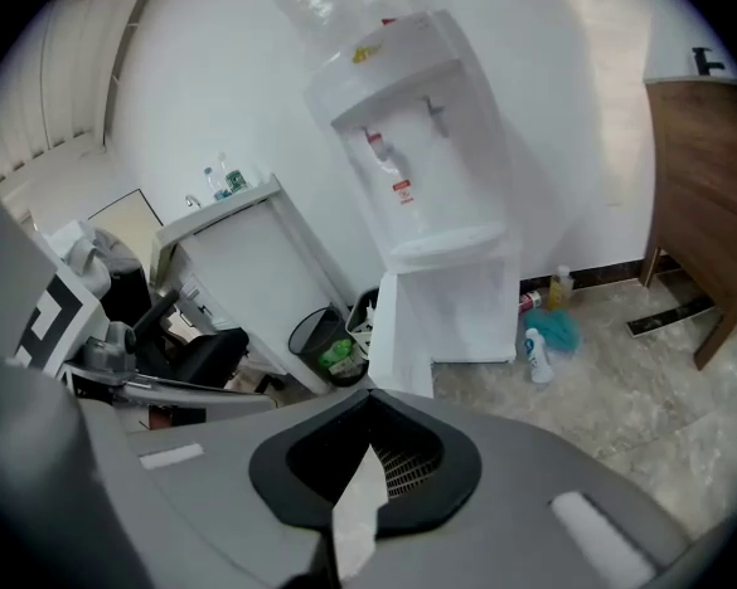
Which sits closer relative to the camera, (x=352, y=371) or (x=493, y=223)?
(x=493, y=223)

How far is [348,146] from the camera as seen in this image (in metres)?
0.30

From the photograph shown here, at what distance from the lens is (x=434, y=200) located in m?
0.33

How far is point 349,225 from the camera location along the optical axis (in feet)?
2.23

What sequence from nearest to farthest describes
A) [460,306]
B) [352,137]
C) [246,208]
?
[352,137], [460,306], [246,208]

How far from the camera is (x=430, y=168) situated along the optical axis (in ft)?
0.96

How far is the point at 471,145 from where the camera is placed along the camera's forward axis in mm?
232

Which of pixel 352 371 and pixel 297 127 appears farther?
pixel 352 371

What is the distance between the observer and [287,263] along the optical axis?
73.1 cm

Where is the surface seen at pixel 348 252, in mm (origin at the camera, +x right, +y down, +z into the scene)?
(-82, -171, 760)

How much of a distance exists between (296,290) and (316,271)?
5.57 inches

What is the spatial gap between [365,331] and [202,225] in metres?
0.59

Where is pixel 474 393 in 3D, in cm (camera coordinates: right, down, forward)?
(32.1, 30.3, 49.9)

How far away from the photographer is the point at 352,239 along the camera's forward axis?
2.348 feet

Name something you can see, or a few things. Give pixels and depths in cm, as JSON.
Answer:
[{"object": "dispenser", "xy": [420, 132], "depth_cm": 25.4}]

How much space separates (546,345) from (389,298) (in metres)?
0.52

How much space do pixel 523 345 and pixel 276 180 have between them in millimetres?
1066

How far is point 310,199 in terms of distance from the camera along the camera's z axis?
2.124 feet
